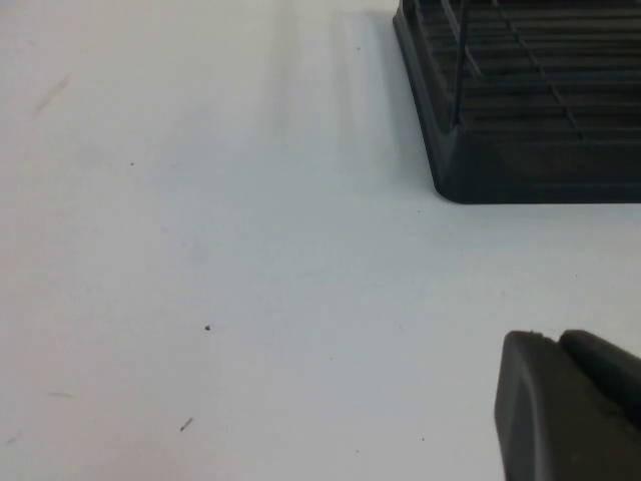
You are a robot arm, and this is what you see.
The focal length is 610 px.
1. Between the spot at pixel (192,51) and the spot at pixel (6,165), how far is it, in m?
0.185
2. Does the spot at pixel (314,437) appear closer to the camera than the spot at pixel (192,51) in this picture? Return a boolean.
true
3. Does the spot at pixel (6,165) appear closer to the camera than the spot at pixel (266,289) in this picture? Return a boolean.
false
